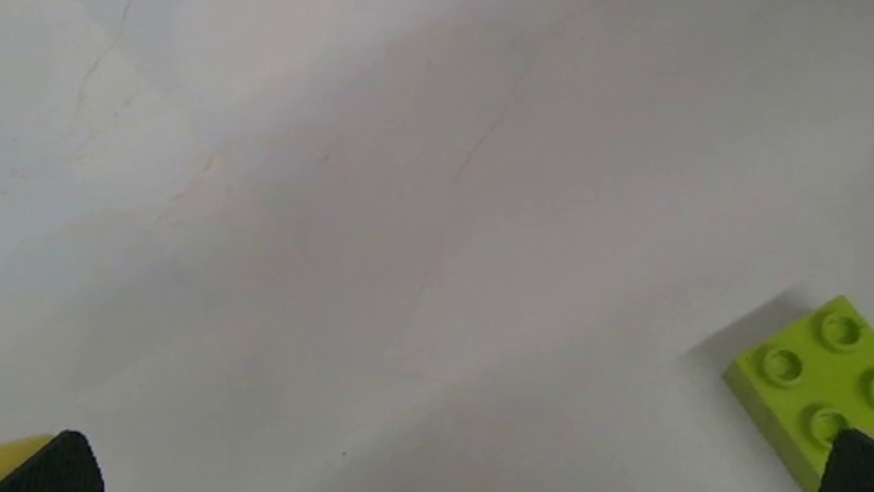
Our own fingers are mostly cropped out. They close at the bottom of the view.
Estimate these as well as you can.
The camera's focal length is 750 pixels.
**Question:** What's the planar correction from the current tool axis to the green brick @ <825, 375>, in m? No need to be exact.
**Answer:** Shift 0.09 m to the right and 0.04 m down.

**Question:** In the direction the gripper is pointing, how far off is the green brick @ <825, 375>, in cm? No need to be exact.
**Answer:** 7 cm along the approach axis.

